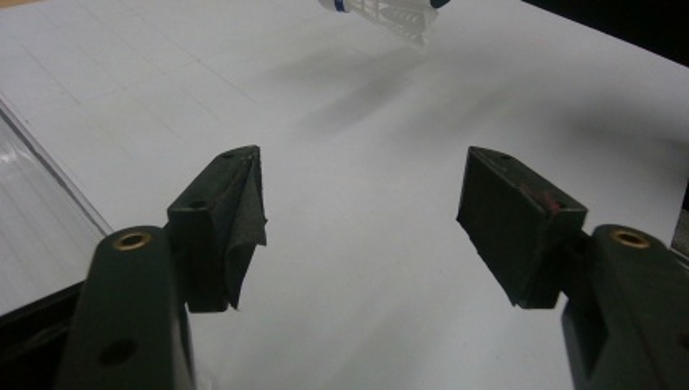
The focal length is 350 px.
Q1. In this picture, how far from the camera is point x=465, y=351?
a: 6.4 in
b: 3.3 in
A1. a

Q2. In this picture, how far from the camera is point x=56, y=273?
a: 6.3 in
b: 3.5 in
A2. a

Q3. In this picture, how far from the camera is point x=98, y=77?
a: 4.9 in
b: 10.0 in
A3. b

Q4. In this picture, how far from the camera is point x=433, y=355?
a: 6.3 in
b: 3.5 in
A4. a

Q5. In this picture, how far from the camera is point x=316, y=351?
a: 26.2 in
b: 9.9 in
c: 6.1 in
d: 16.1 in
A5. c

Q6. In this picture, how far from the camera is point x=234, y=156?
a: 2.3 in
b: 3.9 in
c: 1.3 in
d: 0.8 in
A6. b

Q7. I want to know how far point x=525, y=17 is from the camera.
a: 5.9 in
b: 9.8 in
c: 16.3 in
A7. c

